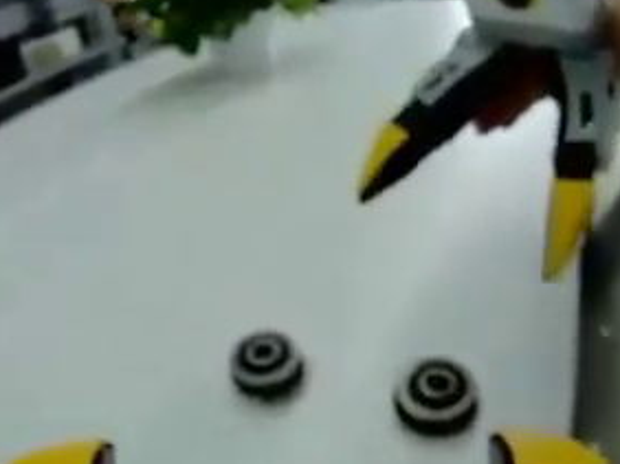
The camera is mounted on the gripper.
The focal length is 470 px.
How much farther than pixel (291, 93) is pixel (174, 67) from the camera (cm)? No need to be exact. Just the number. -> 35
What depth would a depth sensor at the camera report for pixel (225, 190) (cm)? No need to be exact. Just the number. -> 48
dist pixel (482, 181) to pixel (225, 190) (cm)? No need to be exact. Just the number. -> 26
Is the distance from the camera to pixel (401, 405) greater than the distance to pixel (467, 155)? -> No
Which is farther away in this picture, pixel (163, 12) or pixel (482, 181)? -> pixel (163, 12)
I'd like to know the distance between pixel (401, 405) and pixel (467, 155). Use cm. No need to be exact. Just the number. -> 33
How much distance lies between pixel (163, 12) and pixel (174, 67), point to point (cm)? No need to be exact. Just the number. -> 31
